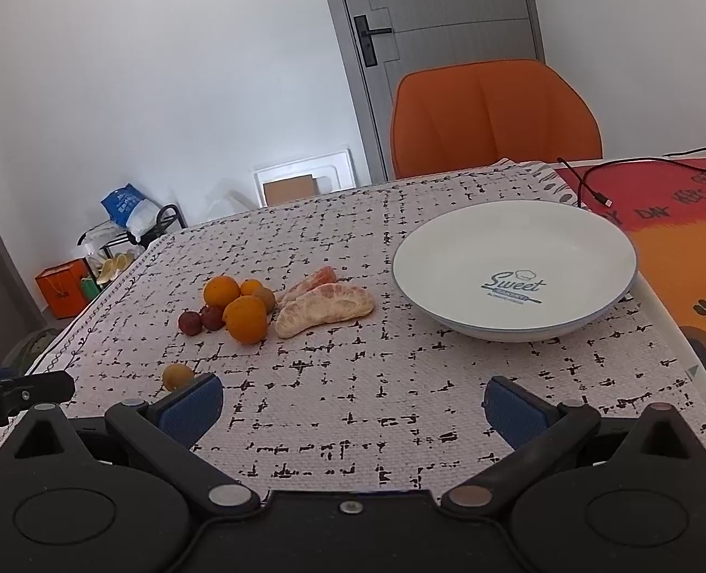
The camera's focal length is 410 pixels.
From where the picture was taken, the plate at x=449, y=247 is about 1.3 feet away.
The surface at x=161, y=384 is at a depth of 1.1 feet.
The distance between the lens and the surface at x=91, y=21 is 4.8 feet.
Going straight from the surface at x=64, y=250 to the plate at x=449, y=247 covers 8.7 feet.
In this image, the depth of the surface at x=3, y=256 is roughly 6.5 feet.
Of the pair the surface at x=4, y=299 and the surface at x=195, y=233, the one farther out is the surface at x=4, y=299.
